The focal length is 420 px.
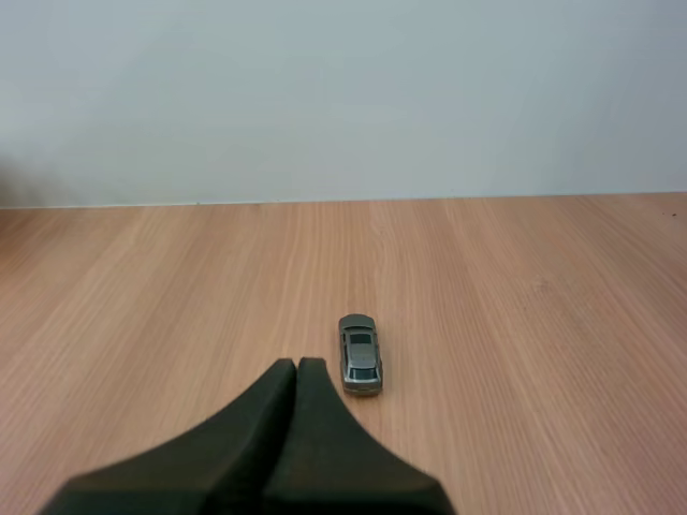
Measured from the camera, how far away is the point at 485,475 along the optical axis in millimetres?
219

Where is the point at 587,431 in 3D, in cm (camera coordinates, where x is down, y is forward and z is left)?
(9.9, 23.9, -14.0)

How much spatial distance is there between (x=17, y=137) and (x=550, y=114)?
0.570m

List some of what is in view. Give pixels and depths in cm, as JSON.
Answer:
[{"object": "small grey toy car", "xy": [360, 352], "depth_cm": 26.6}]

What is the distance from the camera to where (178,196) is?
0.487m

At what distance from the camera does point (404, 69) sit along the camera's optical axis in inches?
16.00

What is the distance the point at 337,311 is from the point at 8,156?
0.422 m

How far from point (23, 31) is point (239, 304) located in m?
0.334

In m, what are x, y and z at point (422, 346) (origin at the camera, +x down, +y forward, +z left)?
(0.060, 0.297, -0.054)

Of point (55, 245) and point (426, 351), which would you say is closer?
point (426, 351)

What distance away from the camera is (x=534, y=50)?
39.6cm

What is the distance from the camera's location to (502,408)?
253 mm

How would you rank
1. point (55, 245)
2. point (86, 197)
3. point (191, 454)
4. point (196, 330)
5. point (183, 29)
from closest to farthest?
point (191, 454) < point (196, 330) < point (183, 29) < point (55, 245) < point (86, 197)

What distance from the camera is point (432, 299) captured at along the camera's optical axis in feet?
1.109

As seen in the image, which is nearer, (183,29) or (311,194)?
(183,29)

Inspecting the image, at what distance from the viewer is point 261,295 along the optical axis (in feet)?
1.141

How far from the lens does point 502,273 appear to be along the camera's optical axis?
14.32 inches

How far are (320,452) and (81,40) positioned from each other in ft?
1.560
